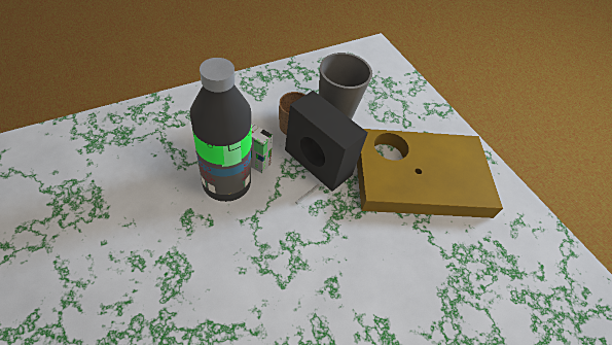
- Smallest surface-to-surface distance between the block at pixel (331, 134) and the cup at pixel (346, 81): 2.0 centimeters
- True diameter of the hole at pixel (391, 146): 4.5 centimeters
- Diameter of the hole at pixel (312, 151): 4.1 centimeters
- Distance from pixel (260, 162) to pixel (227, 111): 12.5 centimeters
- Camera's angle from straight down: 36 deg
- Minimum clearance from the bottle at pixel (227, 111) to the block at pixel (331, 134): 5.9 centimeters
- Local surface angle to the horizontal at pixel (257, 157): 90 deg
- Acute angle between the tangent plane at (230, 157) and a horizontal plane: 90 deg
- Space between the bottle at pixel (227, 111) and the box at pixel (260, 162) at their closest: 0.5 centimeters
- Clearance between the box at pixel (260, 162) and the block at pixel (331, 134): 3.0 centimeters
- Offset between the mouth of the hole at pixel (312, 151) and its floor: 1.9 centimeters
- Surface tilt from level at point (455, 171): 0 deg
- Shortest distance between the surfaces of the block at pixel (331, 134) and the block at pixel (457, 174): 0.7 centimeters
